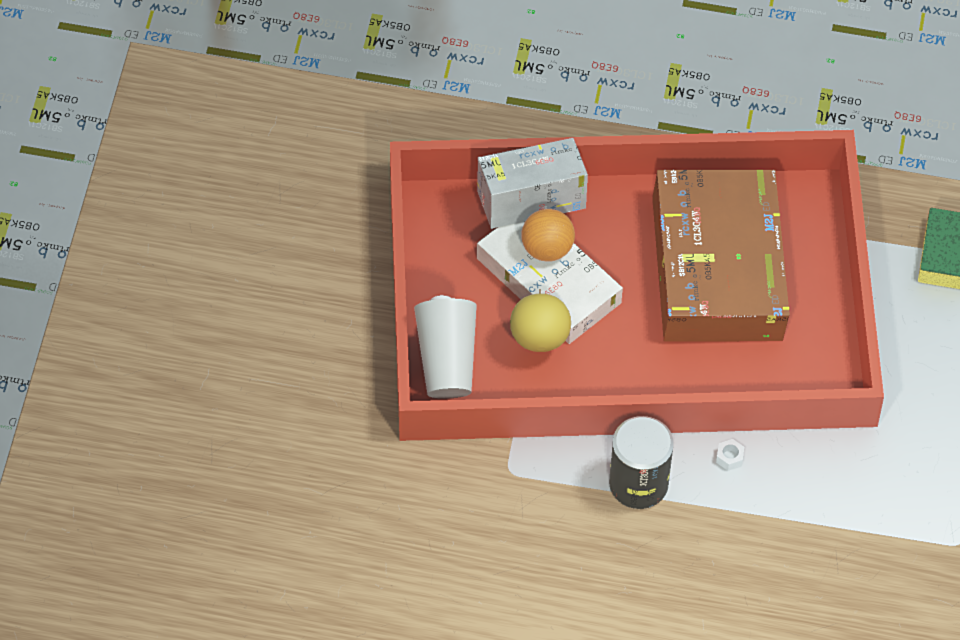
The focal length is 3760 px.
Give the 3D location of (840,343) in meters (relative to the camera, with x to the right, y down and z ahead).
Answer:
(0.458, 0.030, 4.773)

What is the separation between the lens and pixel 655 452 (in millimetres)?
4563

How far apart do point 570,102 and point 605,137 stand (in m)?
1.147

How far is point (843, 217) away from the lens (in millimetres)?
4872

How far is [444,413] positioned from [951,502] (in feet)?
2.095

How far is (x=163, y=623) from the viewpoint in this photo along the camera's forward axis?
4.555 m

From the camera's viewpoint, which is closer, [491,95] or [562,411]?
[562,411]

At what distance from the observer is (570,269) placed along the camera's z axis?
15.680 feet

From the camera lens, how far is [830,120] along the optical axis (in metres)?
5.976

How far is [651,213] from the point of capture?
487.1 cm

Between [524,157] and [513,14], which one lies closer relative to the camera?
[524,157]

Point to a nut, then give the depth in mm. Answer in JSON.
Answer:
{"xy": [733, 448], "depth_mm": 4685}

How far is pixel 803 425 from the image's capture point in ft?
15.426

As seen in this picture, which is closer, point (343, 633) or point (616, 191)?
point (343, 633)

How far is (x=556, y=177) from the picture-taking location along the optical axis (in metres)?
4.768

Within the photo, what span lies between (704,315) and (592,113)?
4.294 feet

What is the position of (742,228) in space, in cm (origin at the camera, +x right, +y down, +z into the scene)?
(33.4, -11.6, 478.3)

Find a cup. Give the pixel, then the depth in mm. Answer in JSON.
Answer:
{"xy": [447, 345], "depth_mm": 4639}

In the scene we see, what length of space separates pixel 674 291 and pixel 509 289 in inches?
8.74
